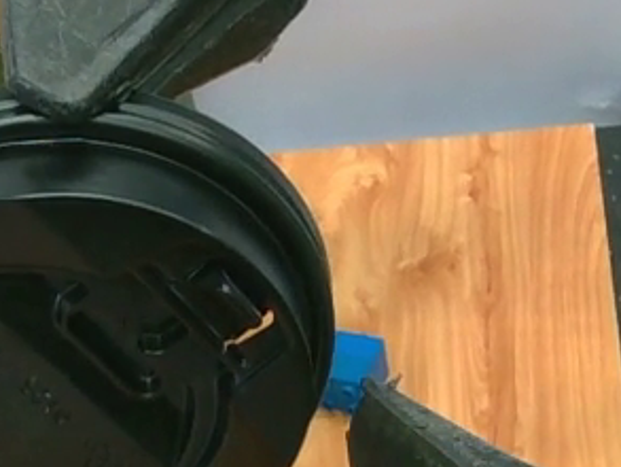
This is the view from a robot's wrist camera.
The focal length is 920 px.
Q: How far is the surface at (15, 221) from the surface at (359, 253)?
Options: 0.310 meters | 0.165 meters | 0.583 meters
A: 0.583 meters
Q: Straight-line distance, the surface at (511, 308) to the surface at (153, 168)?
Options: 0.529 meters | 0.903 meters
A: 0.529 meters
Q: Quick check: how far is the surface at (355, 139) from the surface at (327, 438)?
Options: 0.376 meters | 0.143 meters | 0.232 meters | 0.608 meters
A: 0.376 meters
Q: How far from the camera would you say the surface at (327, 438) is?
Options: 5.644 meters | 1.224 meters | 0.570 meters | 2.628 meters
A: 0.570 meters
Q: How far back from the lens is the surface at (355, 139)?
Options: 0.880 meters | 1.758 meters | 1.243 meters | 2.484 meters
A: 0.880 meters
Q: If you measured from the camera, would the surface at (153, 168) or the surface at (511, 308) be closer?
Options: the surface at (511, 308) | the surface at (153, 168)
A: the surface at (153, 168)
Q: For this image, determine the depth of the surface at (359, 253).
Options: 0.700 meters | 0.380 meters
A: 0.700 meters
